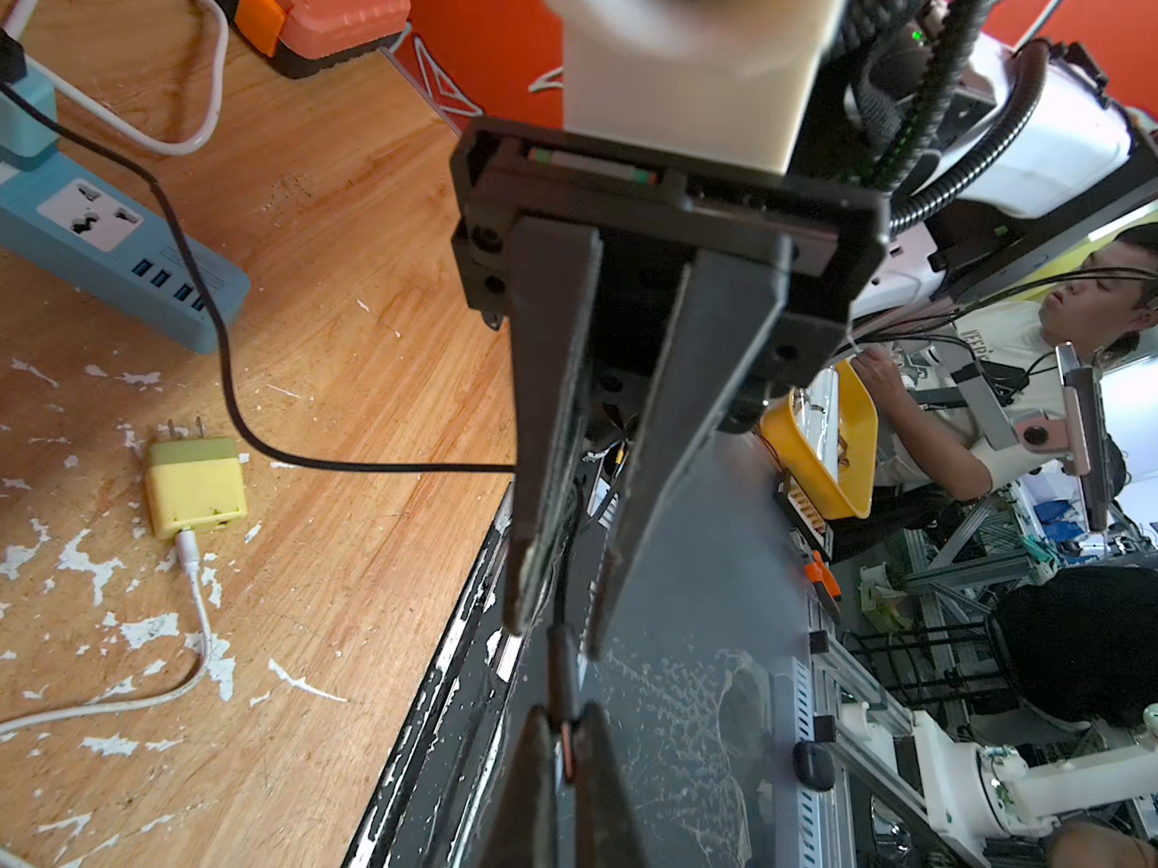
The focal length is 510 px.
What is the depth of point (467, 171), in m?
0.14
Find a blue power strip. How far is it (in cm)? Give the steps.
Position in the image: (55, 213)
Edges: (27, 257), (79, 165)
Size in the image = √((79 - 27)² + (257 - 165)²) = 106 px
True size ≈ 5.6 cm
Distance = focal length × true size / size in the image = 510 × 5.6 / 106 = 26.9 cm
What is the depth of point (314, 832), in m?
0.27
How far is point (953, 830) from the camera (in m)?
0.70
